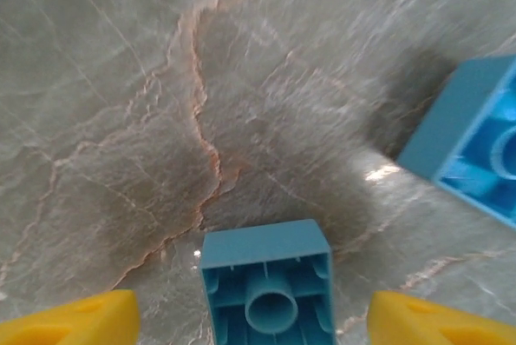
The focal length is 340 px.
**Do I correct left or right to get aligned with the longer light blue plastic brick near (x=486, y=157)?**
It's right for the longer light blue plastic brick near (x=486, y=157).

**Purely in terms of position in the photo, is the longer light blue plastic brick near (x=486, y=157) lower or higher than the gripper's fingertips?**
The longer light blue plastic brick near (x=486, y=157) is higher in the photo.

